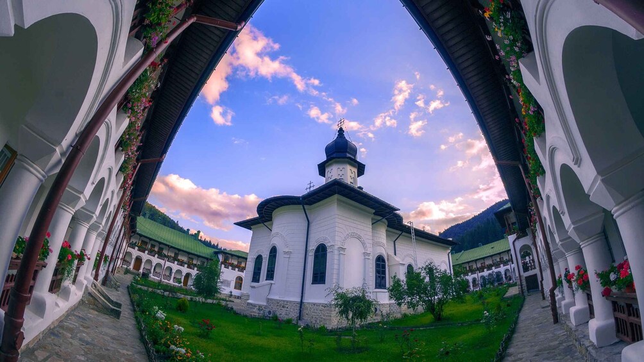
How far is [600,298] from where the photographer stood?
17.6 ft

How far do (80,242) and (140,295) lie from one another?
8.11 meters

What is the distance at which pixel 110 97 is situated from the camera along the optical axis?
3982 mm

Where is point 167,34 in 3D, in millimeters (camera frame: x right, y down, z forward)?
(-2669, -2530, 5031)

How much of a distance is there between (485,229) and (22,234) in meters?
85.4

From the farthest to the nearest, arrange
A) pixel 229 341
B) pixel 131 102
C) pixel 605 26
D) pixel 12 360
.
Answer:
1. pixel 229 341
2. pixel 131 102
3. pixel 12 360
4. pixel 605 26

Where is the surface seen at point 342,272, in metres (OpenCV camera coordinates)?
(1.01, 4.60, 14.57)

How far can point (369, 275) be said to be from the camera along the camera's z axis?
51.9ft

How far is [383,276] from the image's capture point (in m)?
17.7

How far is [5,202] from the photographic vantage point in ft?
11.0

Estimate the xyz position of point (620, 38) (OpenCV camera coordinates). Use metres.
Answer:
(3.27, -1.56, 3.18)

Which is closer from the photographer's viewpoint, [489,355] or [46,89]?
[46,89]

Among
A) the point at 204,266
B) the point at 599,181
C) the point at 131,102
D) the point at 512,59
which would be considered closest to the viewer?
the point at 599,181

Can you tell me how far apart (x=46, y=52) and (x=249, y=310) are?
16622mm

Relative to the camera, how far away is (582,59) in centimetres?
327

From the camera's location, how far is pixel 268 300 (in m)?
16.3

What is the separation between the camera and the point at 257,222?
21.1 m

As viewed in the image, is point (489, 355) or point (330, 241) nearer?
point (489, 355)

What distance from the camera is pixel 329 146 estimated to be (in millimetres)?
22844

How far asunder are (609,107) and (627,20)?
7.51 feet

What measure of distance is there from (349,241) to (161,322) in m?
9.63

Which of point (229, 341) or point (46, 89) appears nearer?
point (46, 89)

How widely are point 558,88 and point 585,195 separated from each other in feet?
10.4
